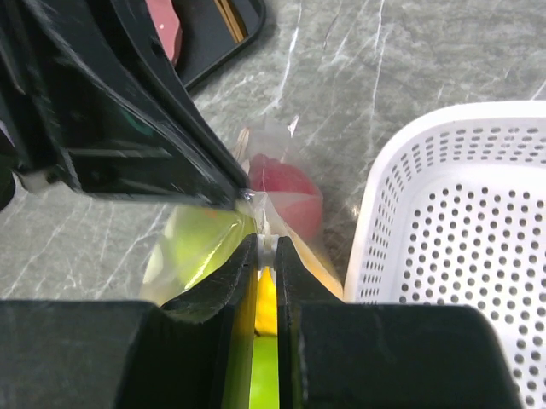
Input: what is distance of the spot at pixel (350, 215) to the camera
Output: 34.9 cm.
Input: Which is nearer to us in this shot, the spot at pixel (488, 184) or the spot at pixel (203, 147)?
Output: Going with the spot at pixel (203, 147).
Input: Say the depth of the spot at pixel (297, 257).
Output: The camera is 11.5 cm from the spot at pixel (297, 257).
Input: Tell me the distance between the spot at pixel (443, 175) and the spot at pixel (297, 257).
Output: I get 25.4 cm.
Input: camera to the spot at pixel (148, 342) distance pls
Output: It's roughly 3.5 cm from the lens.
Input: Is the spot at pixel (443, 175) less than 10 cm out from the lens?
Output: No.
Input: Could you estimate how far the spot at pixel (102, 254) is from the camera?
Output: The camera is 46.6 cm from the spot at pixel (102, 254).
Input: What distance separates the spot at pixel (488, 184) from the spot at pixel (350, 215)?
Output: approx 12.9 cm
